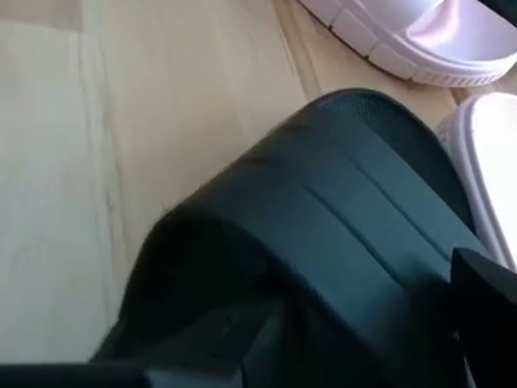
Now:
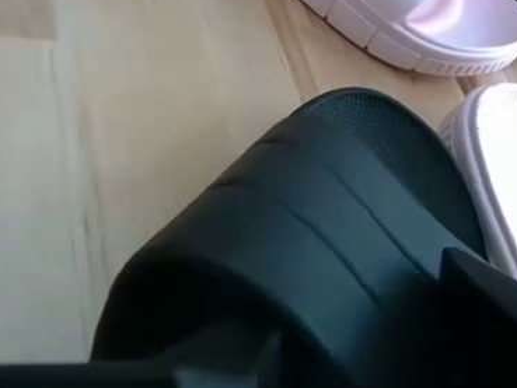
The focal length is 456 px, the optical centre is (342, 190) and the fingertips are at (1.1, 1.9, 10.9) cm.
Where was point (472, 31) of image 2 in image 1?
[466, 45]
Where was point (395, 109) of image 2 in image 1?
[397, 110]
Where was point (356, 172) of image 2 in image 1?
[372, 160]
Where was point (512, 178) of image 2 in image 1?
[504, 179]
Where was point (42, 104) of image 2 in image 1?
[68, 88]
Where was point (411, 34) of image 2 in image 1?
[410, 45]
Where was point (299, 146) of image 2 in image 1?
[315, 134]
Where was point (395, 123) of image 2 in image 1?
[398, 122]
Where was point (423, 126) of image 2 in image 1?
[423, 127]
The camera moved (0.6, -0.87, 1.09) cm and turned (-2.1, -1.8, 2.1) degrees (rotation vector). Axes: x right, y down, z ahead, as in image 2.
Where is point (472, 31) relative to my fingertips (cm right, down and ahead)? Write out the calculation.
Match in image 1: (466, 45)
Lens distortion: small, but the point shifts too little to triangulate reliably
Depth ≈ 23.4 cm
Right of the camera = (x − centre x) × depth ÷ focal length = (472 − 342) × 23.4 ÷ 456 = 6.7 cm
Down from the camera = (y − centre y) × depth ÷ focal length = (31 − 190) × 23.4 ÷ 456 = -8.2 cm
From the fingertips = (right, down, depth) − fingertips = (6.7, -8.2, 23.4) − (1.1, 1.9, 10.9) = (5.6, -10.1, 12.5) cm
If I closed now, would that point be between the fingertips? no
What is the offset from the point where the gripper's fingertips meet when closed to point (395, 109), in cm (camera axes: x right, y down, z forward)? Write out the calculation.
Match in image 1: (397, 110)
Lens distortion: small
With the camera's turn undone = (397, 110) rotated by (2.1, 1.8, -2.1) degrees = (409, 90)
Shift in y = 90 − 109 = -19 px
Pixels from centre = 90 − 190 = -100 px
Depth = (focal length × move down − pixels from centre × move ahead) ÷ shift = (456 × (-0.87) − (-100) × 1.09) ÷ (-19) = (-396.72 − (-109)) ÷ (-19) = -287.72 ÷ (-19) = 15.1 cm
Right of the camera = (x − centre x) × depth ÷ focal length = (395 − 342) × 15.1 ÷ 456 = 1.8 cm
Down from the camera = (y − centre y) × depth ÷ focal length = (109 − 190) × 15.1 ÷ 456 = -2.7 cm
From the fingertips = (right, down, depth) − fingertips = (1.8, -2.7, 15.1) − (1.1, 1.9, 10.9) = (0.7, -4.6, 4.2) cm
If I closed now, would that point be between the fingertips? no
